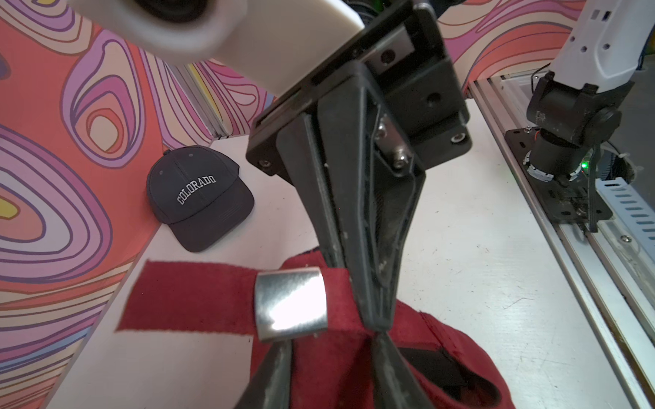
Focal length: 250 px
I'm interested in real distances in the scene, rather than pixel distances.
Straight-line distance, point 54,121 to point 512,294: 75 centimeters.
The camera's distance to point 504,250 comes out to 34 centimeters.
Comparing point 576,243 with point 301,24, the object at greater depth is point 576,243.
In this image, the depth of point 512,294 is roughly 31 centimeters.
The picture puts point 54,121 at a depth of 43 centimeters.
